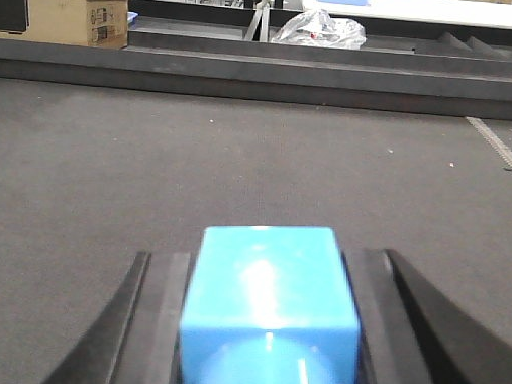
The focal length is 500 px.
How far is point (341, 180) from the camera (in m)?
0.719
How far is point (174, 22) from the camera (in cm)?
163.6
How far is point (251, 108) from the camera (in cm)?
92.1
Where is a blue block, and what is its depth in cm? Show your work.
Pixel: (270, 323)
Endpoints: (182, 318), (356, 318)
Span in the image = 356 - 182 = 174 px
Actual span ~ 2.9 cm
Distance from the camera = focal length * actual span / span in the image = 500 * 2.9 / 174 = 8.3 cm
